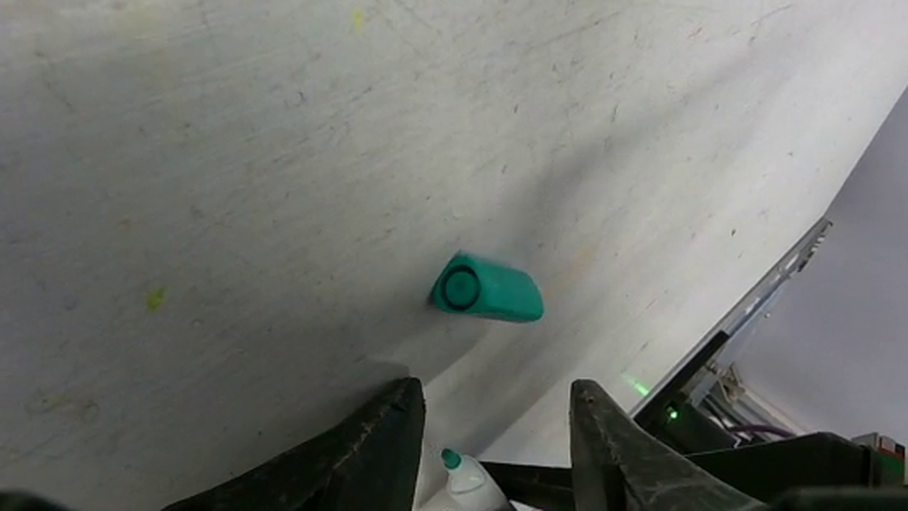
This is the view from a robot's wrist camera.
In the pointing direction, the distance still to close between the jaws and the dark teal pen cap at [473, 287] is 0.7 centimeters.
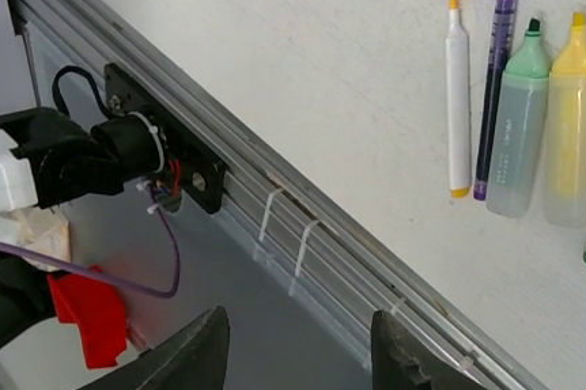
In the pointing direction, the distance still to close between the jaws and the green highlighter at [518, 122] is 14.4 centimeters.
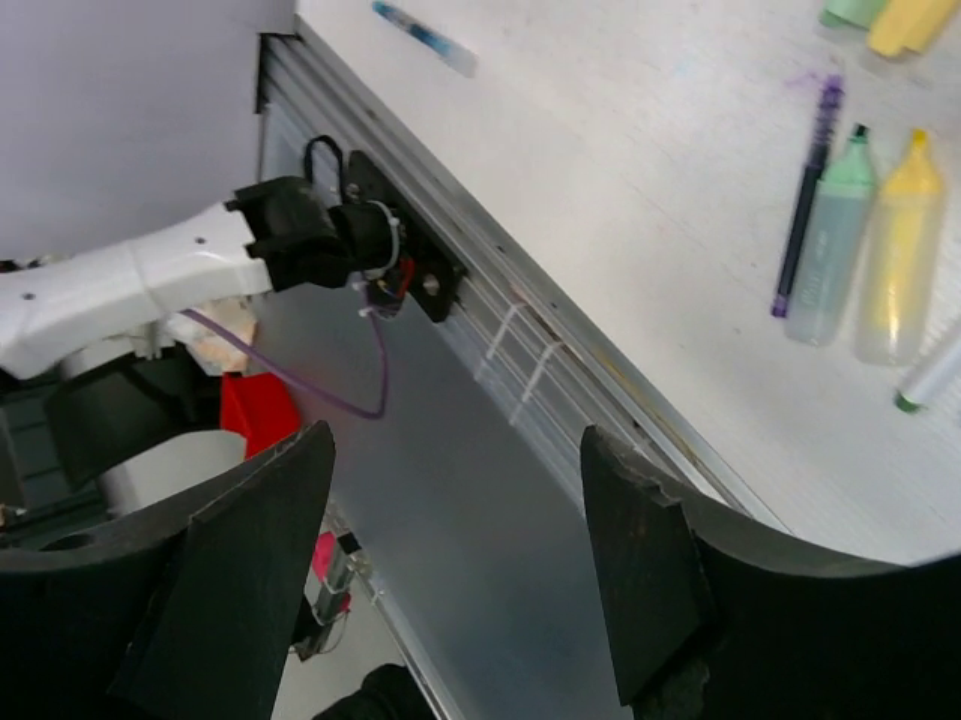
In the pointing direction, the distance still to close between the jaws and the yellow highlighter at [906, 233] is 12.6 centimeters.
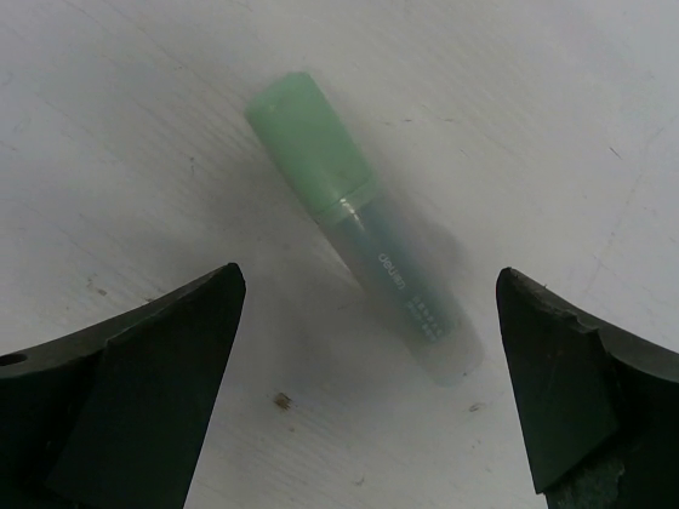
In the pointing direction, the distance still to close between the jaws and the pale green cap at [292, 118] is 3.6 centimeters.
